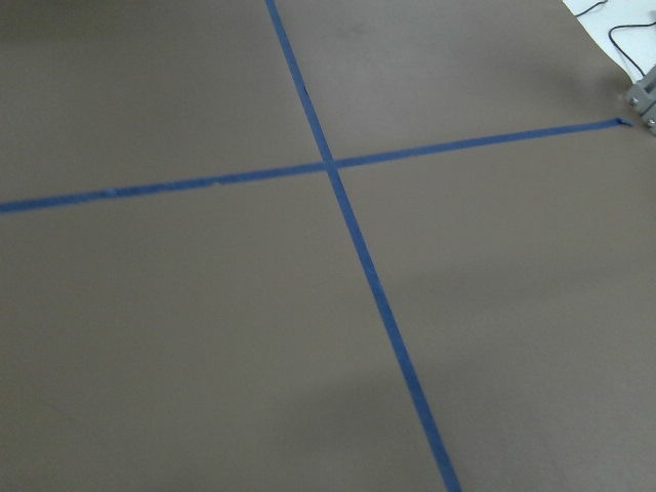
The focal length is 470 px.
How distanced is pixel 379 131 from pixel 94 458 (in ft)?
1.160

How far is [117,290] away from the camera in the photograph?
341 millimetres

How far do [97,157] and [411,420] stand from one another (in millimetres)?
324

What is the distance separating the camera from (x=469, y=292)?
0.390 metres

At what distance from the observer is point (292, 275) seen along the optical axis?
37.1 centimetres

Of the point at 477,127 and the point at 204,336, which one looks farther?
the point at 477,127

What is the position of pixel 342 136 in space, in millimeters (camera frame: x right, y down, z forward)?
(13, -102, 451)

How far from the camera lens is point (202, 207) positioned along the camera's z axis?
387mm

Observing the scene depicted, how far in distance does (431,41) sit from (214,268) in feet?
1.221

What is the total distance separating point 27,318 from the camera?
0.321 m

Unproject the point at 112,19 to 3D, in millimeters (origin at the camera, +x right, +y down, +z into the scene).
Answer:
(-219, -226, 476)

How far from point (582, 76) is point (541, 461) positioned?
44.6 cm

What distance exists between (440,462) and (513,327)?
12.4 cm

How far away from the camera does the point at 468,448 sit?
1.077 ft

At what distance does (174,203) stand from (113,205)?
0.153 feet

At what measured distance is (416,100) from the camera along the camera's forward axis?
0.492 meters

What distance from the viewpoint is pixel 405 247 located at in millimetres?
401

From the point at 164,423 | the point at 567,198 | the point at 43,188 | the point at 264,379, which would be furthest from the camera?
the point at 567,198

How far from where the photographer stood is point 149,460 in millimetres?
292

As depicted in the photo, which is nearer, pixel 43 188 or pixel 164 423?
pixel 164 423

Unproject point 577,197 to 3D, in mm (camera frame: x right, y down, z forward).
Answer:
(243, -46, 463)

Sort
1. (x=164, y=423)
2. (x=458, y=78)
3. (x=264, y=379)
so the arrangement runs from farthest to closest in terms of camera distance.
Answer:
(x=458, y=78)
(x=264, y=379)
(x=164, y=423)

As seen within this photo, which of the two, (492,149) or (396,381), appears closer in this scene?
(396,381)
